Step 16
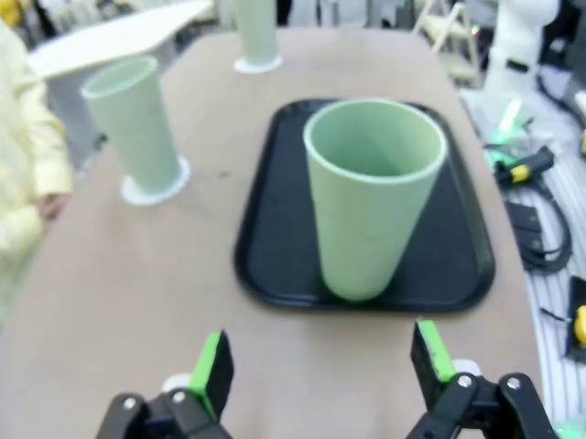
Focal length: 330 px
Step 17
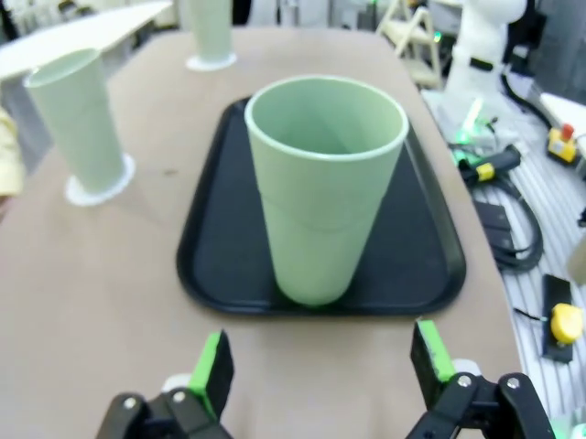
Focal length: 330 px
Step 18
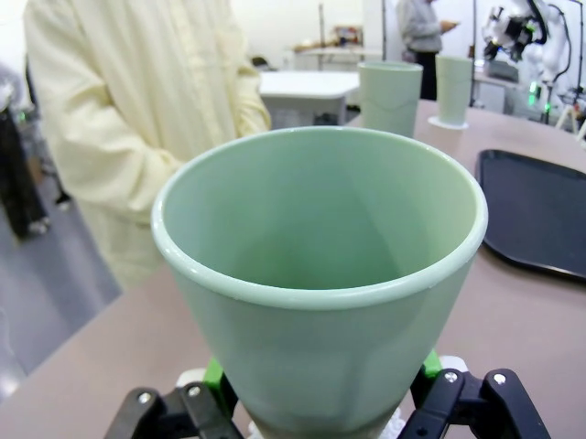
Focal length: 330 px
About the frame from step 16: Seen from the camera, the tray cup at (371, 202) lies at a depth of 180 mm.
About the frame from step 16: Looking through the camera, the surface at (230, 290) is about 314 mm away.
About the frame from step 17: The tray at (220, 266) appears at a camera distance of 292 mm.
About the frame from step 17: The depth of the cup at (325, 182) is 151 mm.
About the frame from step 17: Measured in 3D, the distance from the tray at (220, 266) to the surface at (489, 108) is 699 mm.
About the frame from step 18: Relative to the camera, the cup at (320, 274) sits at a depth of 142 mm.
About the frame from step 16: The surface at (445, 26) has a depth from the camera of 1325 mm.
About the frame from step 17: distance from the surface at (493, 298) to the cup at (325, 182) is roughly 230 mm
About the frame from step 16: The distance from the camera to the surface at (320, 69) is 593 mm.
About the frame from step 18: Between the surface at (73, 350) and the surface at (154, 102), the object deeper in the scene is the surface at (154, 102).
